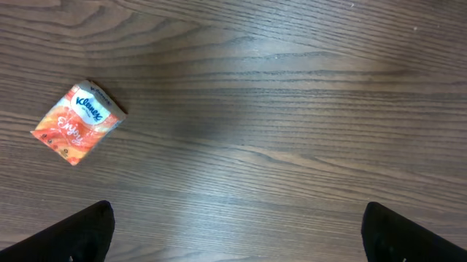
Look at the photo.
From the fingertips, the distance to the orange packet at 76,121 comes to 0.211 m.
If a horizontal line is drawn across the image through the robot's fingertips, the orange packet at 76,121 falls above it.
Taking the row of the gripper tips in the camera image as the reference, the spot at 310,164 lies above it.
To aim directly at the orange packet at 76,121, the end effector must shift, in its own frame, down.
